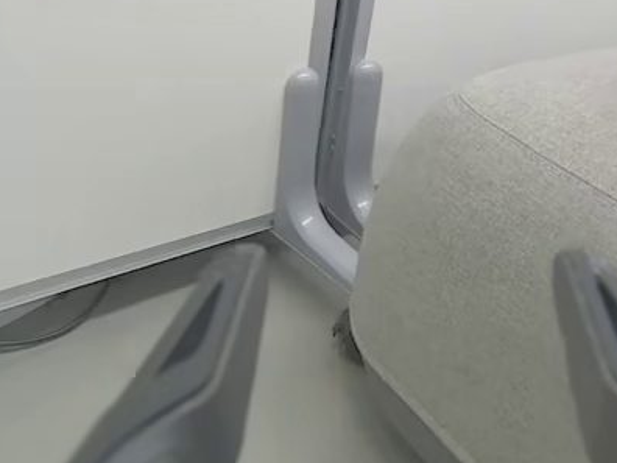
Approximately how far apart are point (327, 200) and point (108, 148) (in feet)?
0.89

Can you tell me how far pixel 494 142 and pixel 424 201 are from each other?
2.60 inches

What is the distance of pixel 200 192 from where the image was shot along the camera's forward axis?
29.86 inches

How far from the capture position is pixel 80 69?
62.3 centimetres

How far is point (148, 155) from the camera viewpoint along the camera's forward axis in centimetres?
70.2

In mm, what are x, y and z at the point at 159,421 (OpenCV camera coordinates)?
(-14, 19, 79)

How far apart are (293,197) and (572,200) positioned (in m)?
0.44

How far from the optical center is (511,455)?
47.0 cm

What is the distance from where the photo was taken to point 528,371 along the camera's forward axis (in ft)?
1.45

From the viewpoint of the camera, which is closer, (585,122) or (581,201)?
(581,201)

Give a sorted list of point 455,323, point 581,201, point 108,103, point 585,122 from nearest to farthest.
point 581,201
point 585,122
point 455,323
point 108,103

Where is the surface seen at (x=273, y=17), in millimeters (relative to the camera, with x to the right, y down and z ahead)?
(-30, -195, 702)

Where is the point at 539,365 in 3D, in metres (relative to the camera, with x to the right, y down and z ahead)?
(0.136, 0.079, 0.431)

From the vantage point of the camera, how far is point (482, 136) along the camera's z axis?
480 mm

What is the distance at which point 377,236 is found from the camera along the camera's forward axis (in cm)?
56.6

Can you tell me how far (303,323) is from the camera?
0.81 meters

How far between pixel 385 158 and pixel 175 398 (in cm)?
81.8

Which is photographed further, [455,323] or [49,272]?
[49,272]

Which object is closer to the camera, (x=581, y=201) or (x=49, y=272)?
(x=581, y=201)

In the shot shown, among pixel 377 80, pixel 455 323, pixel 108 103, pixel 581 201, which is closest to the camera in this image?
pixel 581 201

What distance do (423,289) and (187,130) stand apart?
298 millimetres

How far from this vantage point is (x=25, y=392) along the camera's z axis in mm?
706

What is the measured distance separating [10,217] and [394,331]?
330 mm
